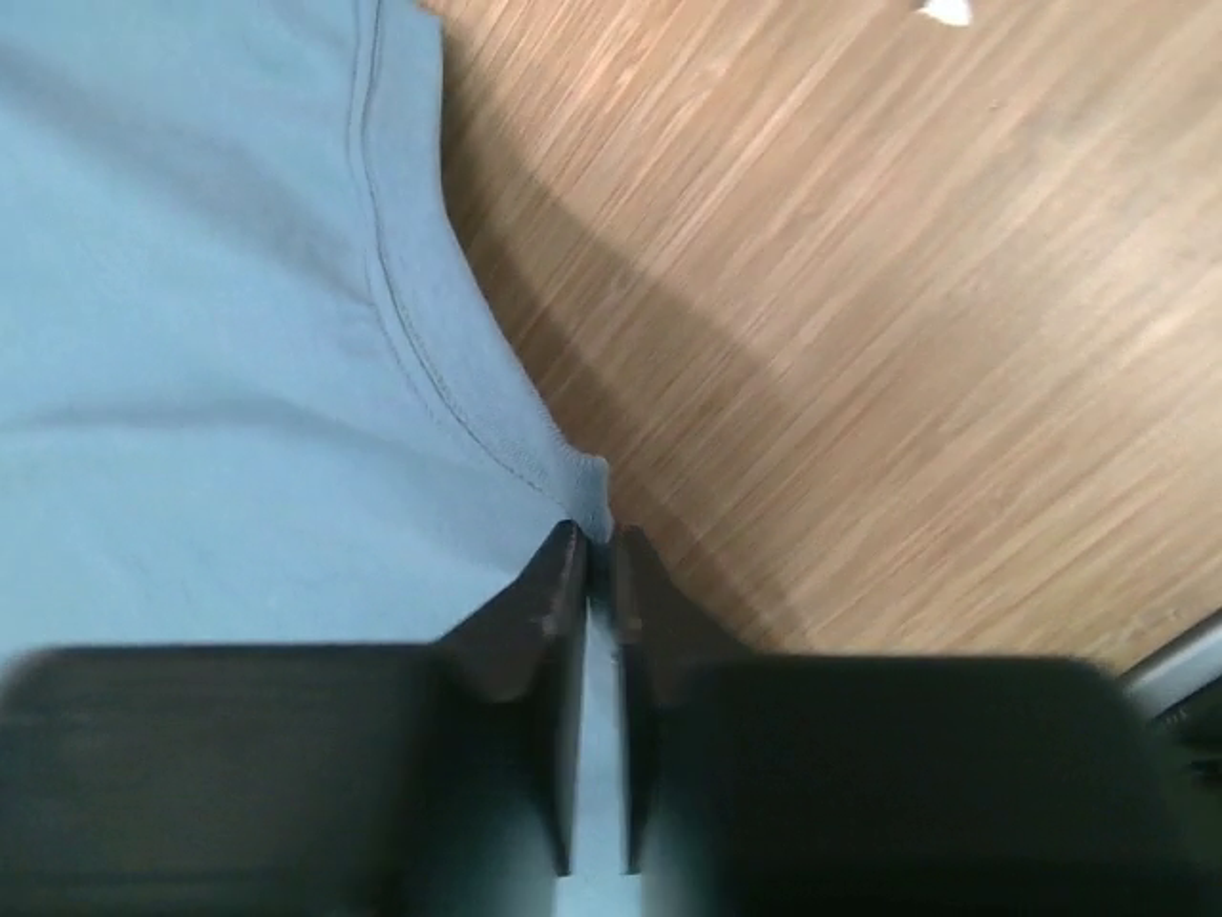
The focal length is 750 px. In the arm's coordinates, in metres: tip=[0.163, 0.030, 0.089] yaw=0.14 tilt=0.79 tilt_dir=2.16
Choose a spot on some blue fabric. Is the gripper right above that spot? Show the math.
Blue fabric: at (277, 430)
Spot straight below the gripper: (713, 473)
Error right in the image ≈ -0.157 m
Error up in the image ≈ 0.005 m
Image right, in the arm's axes = (cos(yaw), sin(yaw)) = (cos(0.14), sin(0.14)) = (0.990, 0.140)
Image up, in the arm's axes = (-sin(yaw), cos(yaw)) = (-0.140, 0.990)
Move = error right × image right + error up × image up = -0.157 × (0.990, 0.140) + 0.005 × (-0.140, 0.990) = (-0.156, -0.017) m
New position = tip + move = (0.163, 0.030) + (-0.156, -0.017) = (0.007, 0.013) m
Length of the move = √((-0.156)² + (-0.017)²) = 0.157 m
Lined up (within 0.02 m)? 0.157 ≥ 0.02, so no
